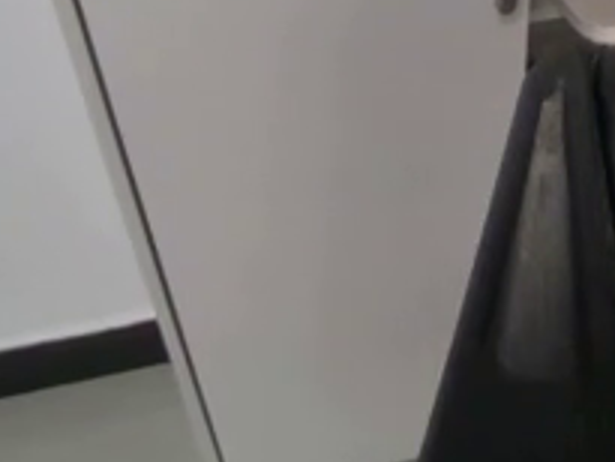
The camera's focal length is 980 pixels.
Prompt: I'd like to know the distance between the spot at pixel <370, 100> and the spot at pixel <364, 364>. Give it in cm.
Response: Straight line: 27.8 cm.

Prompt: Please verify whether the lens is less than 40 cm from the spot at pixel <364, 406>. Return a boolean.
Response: false

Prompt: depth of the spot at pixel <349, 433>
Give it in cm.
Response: About 88.3 cm from the camera.

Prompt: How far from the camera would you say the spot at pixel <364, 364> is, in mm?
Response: I'd estimate 813 mm.

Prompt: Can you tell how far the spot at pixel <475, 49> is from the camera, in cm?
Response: I'd say 59.2 cm.

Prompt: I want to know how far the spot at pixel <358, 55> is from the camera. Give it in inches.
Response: I'd estimate 22.8 in.

